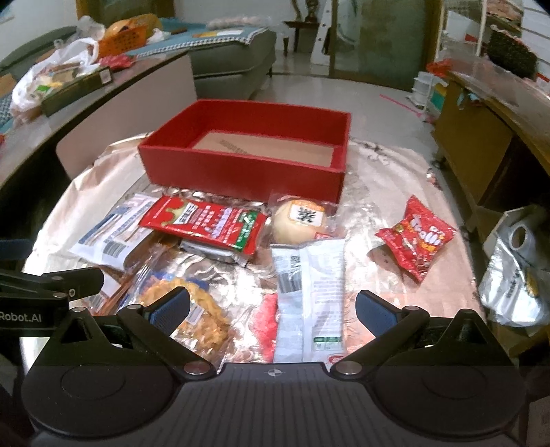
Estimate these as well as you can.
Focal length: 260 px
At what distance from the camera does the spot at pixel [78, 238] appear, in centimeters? 29.3 cm.
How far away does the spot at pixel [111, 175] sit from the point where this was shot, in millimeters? 383 mm.
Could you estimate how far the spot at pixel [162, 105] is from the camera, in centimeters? 60.4 cm.
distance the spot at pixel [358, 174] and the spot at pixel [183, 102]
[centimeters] 63.5 cm.
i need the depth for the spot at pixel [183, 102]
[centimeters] 71.3 cm.
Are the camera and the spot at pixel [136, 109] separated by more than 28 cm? Yes.
